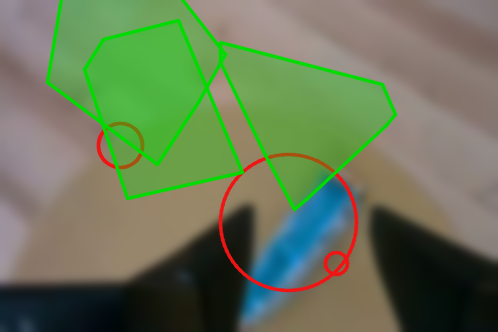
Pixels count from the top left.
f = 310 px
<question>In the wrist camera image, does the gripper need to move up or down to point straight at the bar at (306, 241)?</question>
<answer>Down in the wrist-cam view.</answer>
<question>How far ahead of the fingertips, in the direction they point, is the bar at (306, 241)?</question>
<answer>Estimated 7.7 centimeters.</answer>
